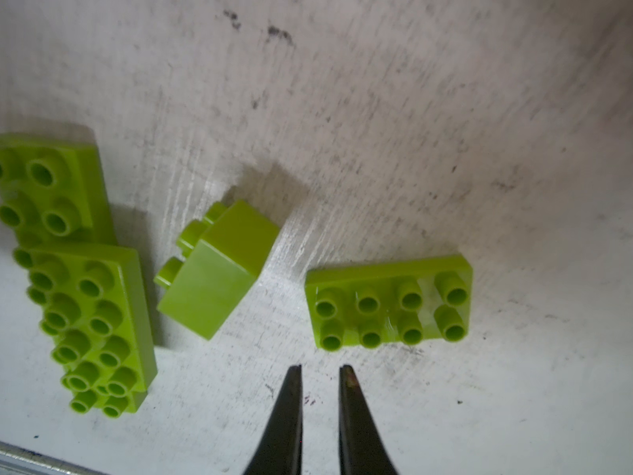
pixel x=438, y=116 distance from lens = 9.0 centimeters
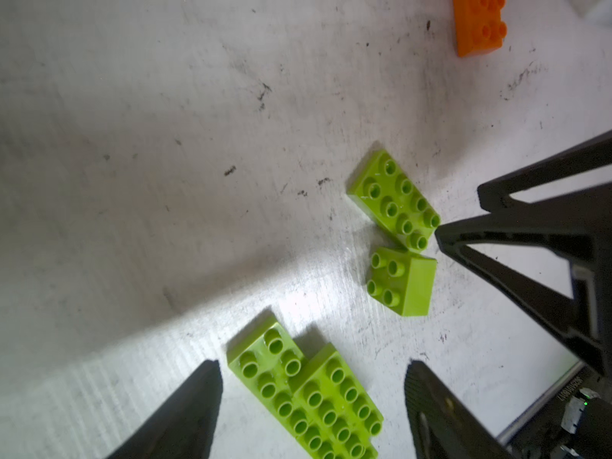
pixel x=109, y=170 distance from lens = 10.9 centimeters
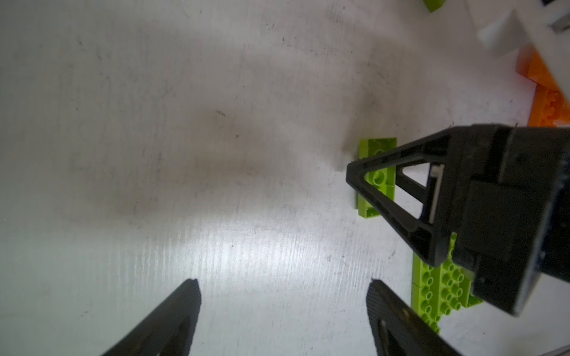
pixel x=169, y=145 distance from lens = 12.8 centimeters
